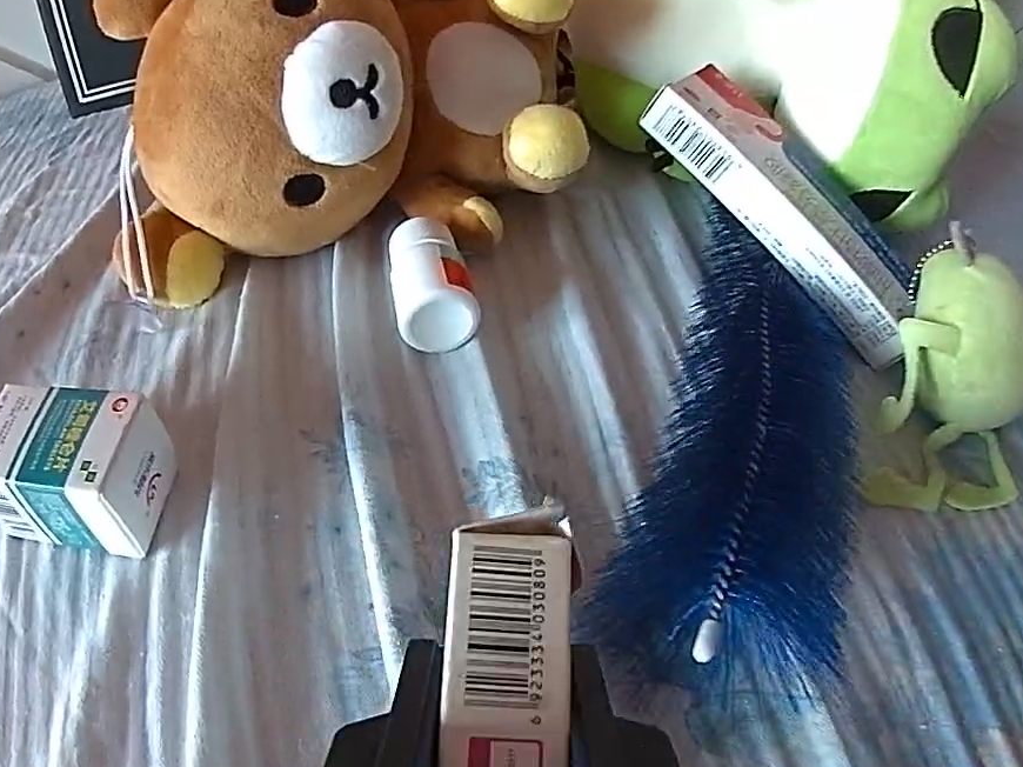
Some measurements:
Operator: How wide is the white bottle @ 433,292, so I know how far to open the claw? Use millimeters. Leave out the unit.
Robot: 26
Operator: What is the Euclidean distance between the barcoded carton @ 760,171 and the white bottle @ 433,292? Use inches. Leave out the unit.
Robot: 5.0
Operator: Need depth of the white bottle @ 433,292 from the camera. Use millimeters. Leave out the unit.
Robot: 227
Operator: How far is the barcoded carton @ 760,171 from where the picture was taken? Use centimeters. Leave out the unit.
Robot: 23.1
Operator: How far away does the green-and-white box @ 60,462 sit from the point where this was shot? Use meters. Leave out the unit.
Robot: 0.177
